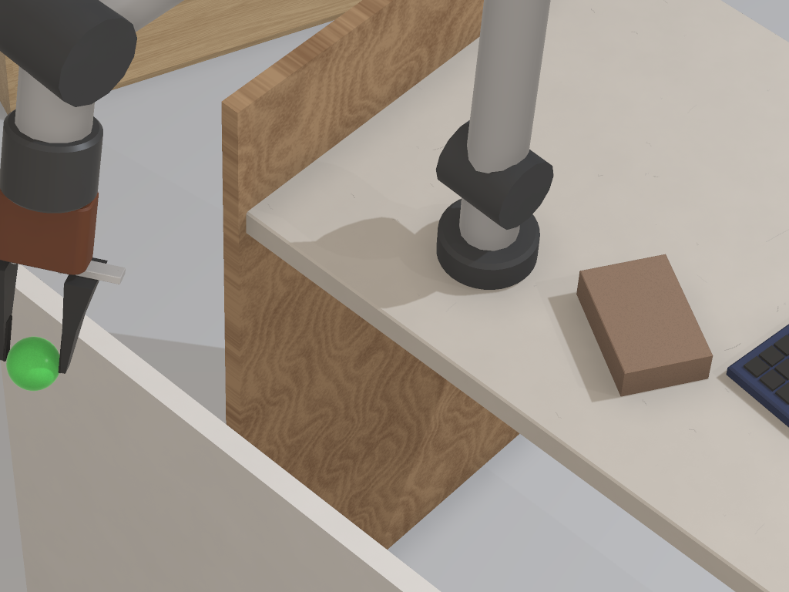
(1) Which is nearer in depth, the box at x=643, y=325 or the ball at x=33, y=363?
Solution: the ball
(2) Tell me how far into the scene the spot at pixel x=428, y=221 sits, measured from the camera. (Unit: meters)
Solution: about 2.44 m
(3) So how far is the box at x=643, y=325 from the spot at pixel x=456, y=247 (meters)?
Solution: about 0.18 m
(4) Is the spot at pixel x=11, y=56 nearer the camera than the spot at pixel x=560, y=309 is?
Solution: yes
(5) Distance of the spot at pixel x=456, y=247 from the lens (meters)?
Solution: about 2.37 m
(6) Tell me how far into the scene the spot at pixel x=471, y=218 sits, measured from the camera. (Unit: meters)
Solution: about 2.35 m
